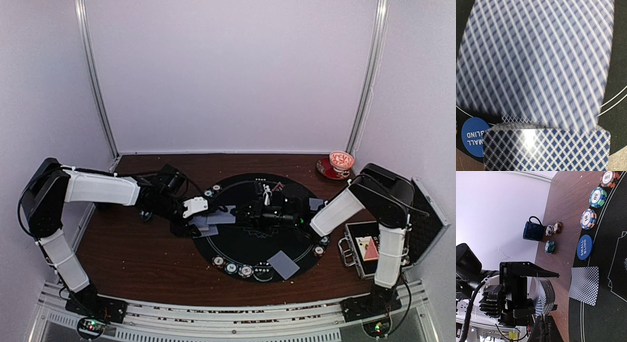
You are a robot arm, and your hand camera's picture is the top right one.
Which one, up or down in the camera frame, makes the tool point straight at the deck at 547,157?
up
How far is the deck at 547,157 from where the picture was taken (inches)?
2.3 in
